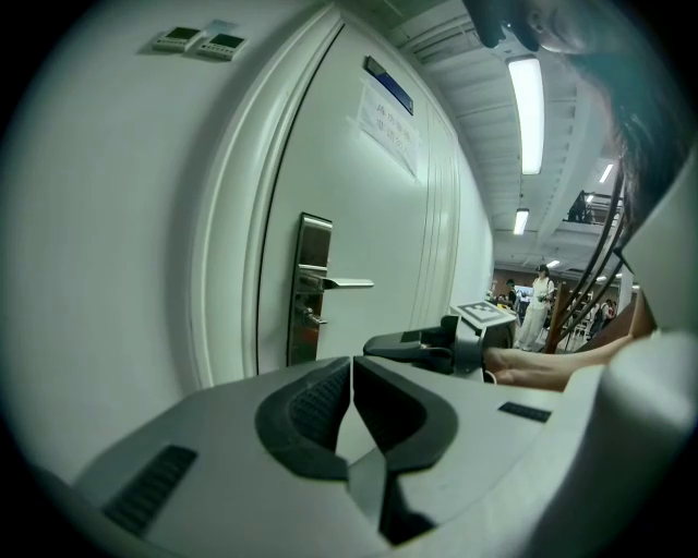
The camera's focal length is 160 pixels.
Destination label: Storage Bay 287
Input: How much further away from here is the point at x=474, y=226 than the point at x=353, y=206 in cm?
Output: Around 94.1 cm.
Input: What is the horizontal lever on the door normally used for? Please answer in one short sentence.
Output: It is normally used to open the door.
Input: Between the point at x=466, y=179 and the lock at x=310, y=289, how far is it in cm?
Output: Around 146.3 cm.
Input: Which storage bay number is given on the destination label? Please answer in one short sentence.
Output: The label gives storage bay 287.
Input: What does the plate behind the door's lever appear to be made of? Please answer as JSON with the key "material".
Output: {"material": "metal"}
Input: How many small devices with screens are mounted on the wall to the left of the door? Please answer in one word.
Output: Two
